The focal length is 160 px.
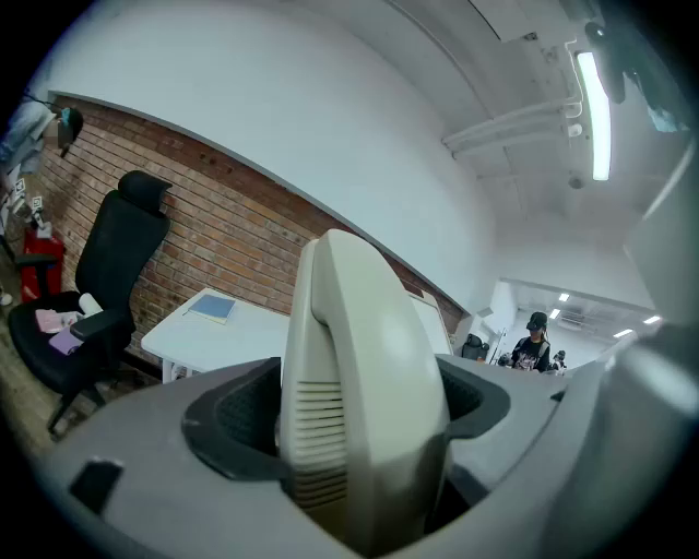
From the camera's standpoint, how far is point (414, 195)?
1179 mm

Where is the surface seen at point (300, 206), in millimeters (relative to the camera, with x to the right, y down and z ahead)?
(-308, -441, 938)

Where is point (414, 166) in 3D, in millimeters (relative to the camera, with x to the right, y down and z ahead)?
(513, -915, 1141)

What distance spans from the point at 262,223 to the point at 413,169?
118.5cm

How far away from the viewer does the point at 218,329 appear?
48.5 cm

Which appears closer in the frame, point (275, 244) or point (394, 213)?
point (275, 244)

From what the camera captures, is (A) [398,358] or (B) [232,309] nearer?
(A) [398,358]

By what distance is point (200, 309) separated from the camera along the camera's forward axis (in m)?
0.50

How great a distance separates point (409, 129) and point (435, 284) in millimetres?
1426

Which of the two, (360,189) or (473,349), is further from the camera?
(473,349)

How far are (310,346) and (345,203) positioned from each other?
3.158 feet

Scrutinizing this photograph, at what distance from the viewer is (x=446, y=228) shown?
1450 millimetres

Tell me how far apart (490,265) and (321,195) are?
2.90m

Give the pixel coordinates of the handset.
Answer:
(360, 405)

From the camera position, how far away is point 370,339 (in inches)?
2.95

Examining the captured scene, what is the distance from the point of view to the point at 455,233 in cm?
155.3

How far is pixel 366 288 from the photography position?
0.307ft

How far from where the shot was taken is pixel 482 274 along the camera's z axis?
6.927 ft
